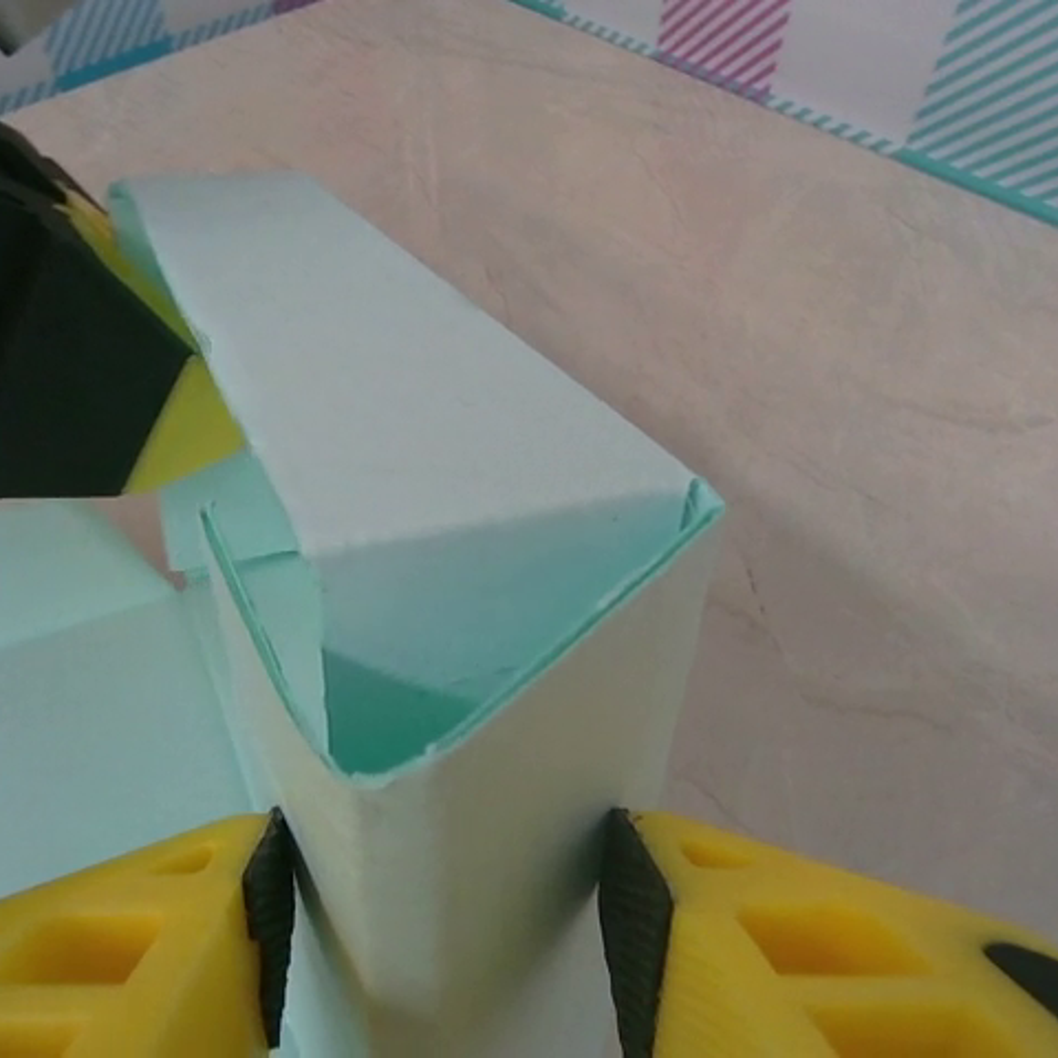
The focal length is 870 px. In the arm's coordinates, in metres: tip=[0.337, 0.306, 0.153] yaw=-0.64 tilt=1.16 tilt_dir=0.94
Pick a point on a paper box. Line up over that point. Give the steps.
Paper box: at (426, 638)
Going straight down, the gripper lands at: (446, 858)
Error right in the picture ≈ -0.001 m
Error up in the picture ≈ 0.010 m
Picture right, in the arm's axes = (cos(yaw), sin(yaw)) = (cos(-0.64), sin(-0.64)) = (0.802, -0.597)
Picture up, in the arm's axes = (-sin(yaw), cos(yaw)) = (0.597, 0.802)
Move = error right × picture right + error up × picture up = -0.001 × (0.802, -0.597) + 0.010 × (0.597, 0.802) = (0.005, 0.009) m
Target = tip + move = (0.337, 0.306) + (0.005, 0.009) = (0.342, 0.315) m
Length of the move = √(0.005² + 0.009²) = 0.010 m
Lined up to begin with (within 0.02 m)? 0.010 < 0.02, so yes
